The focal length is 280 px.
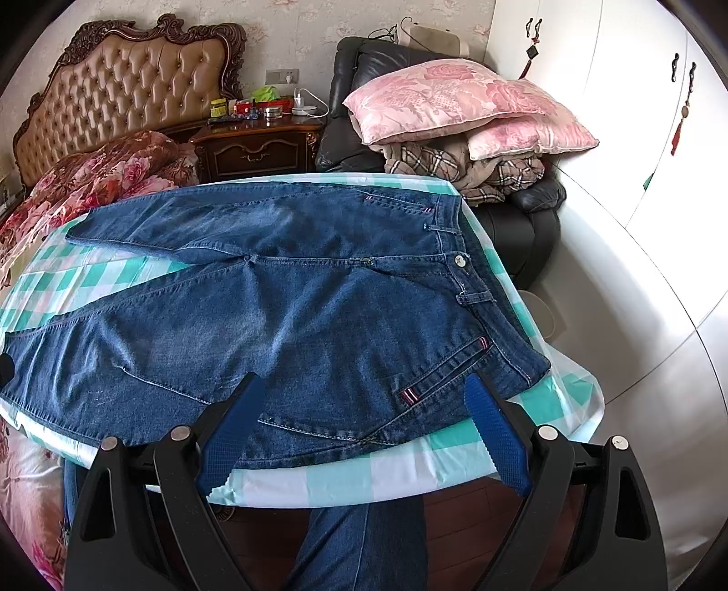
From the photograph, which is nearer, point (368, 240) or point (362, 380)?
point (362, 380)

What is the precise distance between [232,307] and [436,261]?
0.842 ft

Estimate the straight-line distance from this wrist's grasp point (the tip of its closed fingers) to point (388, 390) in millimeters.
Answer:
130

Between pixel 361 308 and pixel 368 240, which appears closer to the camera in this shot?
pixel 361 308

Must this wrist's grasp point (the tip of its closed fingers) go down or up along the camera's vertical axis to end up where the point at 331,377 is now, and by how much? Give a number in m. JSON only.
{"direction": "down", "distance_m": 0.032}

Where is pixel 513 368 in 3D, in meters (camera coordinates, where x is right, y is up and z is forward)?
(0.159, -0.072, 0.269)

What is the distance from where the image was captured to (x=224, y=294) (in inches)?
11.92

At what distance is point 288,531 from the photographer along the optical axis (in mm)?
591

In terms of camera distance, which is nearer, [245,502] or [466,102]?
[245,502]

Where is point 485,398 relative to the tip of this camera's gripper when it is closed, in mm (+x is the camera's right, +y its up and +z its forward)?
(43, 1, -37)

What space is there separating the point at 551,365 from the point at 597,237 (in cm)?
77.9

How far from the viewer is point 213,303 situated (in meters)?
0.294

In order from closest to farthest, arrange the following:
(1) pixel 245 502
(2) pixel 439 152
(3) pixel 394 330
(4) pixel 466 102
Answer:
(1) pixel 245 502 → (3) pixel 394 330 → (4) pixel 466 102 → (2) pixel 439 152

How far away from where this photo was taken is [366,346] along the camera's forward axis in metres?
0.268

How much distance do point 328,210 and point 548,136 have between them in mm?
773

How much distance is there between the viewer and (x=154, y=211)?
0.421 meters

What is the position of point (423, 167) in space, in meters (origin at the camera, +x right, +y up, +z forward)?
(0.166, 0.389, 0.736)

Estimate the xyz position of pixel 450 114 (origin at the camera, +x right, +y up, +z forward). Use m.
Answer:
(0.232, 0.513, 0.619)

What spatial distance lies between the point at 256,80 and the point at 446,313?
1542 mm

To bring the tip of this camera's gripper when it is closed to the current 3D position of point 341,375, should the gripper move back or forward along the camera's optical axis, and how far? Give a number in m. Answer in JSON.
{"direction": "forward", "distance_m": 0.123}

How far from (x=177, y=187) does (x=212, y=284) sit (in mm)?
844

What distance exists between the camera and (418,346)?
0.908 feet

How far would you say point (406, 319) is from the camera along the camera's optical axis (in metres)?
0.290

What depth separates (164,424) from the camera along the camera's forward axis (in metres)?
0.197

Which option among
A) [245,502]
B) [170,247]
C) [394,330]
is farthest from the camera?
[170,247]

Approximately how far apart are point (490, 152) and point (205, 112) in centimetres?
137.2

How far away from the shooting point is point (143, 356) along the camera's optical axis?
9.29 inches
